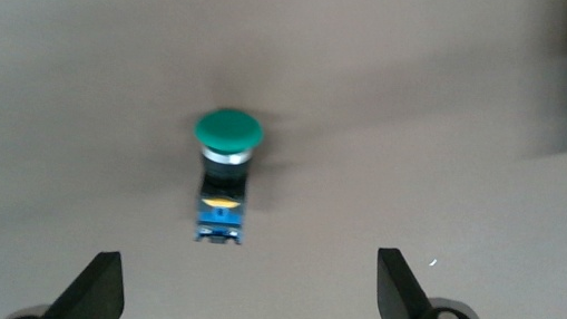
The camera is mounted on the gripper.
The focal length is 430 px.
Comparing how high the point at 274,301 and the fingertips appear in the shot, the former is lower.
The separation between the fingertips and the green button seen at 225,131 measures 9.3 cm.
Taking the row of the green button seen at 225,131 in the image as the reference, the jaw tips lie below it.
